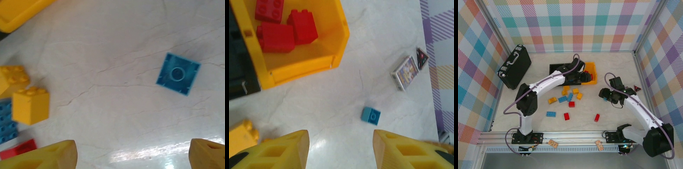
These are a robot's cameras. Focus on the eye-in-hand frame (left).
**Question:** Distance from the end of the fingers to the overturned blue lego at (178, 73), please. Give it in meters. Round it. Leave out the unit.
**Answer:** 0.09

